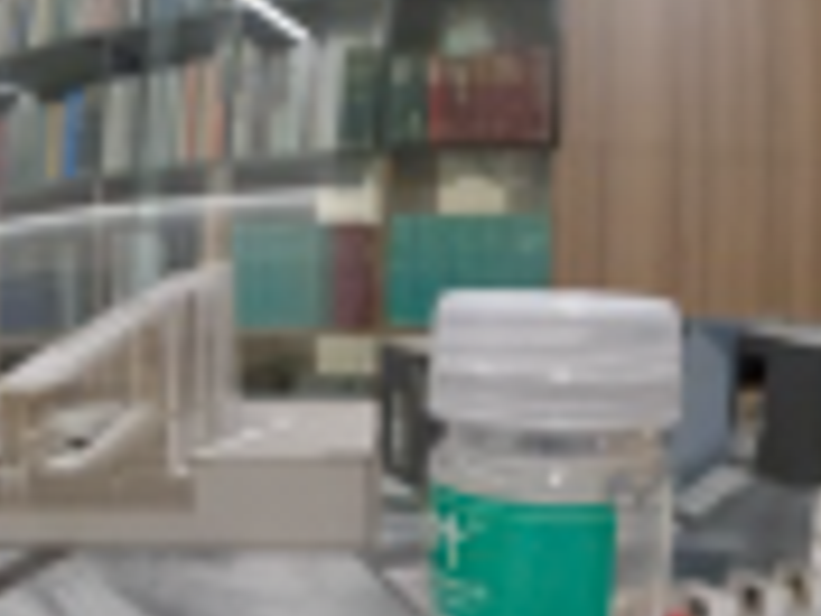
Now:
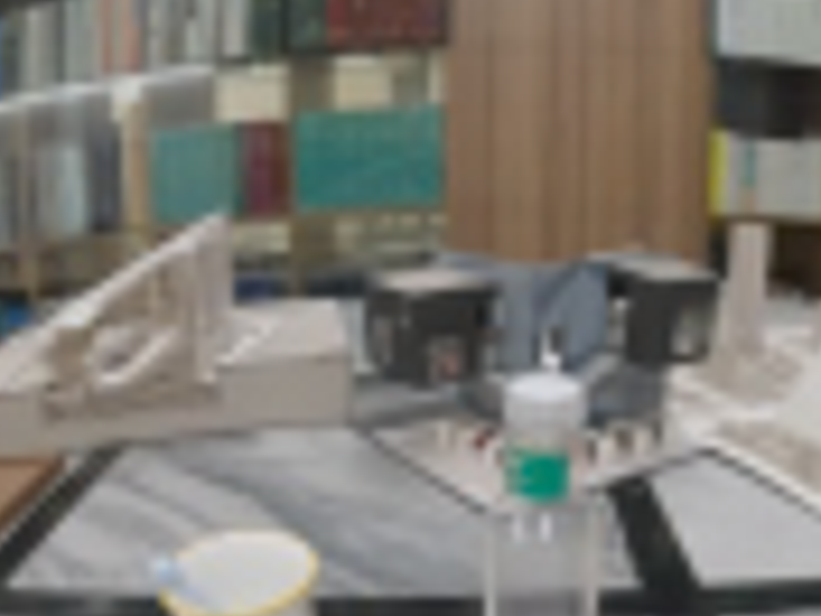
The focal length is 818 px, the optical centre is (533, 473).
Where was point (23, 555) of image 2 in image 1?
out of view
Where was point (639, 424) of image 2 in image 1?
[773, 580]
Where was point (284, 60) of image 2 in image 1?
[380, 157]
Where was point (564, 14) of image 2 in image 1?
[685, 115]
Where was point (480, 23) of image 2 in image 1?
[593, 123]
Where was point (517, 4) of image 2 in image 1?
[634, 103]
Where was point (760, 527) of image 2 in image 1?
out of view
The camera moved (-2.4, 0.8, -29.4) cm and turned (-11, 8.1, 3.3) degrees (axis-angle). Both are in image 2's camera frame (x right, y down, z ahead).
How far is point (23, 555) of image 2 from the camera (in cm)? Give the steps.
In image 1: out of view, so can't triangulate
Depth ≈ 65.0 cm
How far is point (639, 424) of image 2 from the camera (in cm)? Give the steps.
In image 1: (773, 580)
Lens distortion: too large to triangulate
Depth ≈ 88.7 cm
